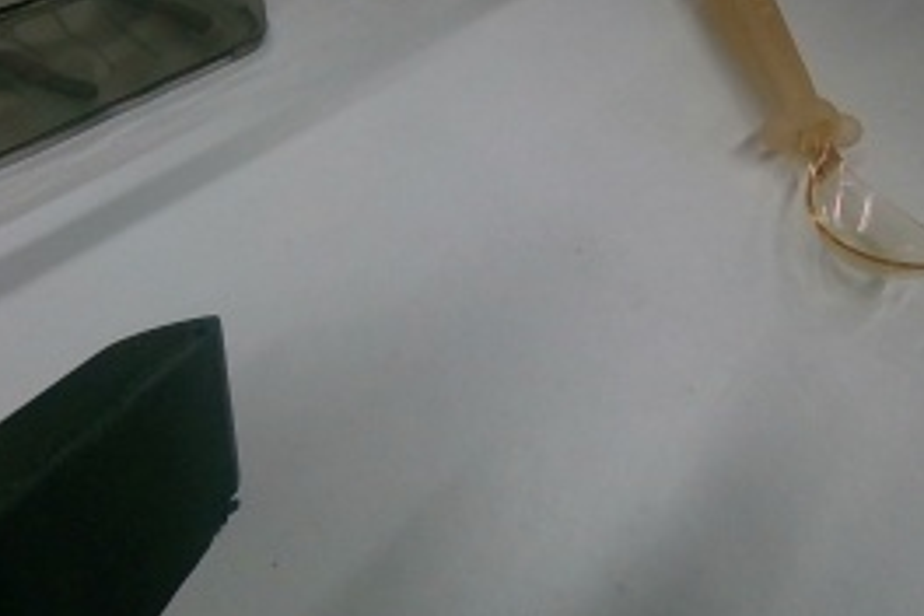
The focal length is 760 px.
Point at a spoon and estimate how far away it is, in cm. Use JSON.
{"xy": [873, 232], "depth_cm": 18.7}
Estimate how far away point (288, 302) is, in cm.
15.3
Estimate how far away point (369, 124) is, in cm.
18.6
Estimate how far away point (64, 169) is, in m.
0.17
